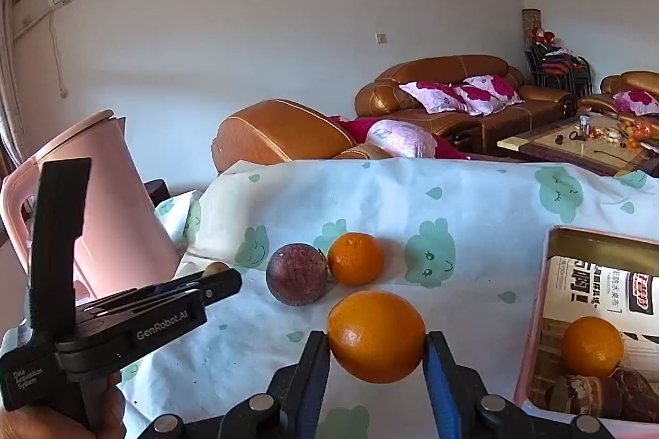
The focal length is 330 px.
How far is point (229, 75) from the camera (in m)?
1.872
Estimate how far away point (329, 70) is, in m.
2.277
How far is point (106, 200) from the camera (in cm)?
25.1
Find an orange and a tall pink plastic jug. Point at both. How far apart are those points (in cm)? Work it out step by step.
Orange: at (376, 332), depth ≈ 11.1 cm
Tall pink plastic jug: at (124, 249), depth ≈ 27.9 cm
Offset across the image ≈ 27.5 cm
Depth offset = 27.9 − 11.1 = 16.8 cm
Total distance = √(offset across the image² + depth offset²) = √(27.5² + 16.8²) = 32.2 cm
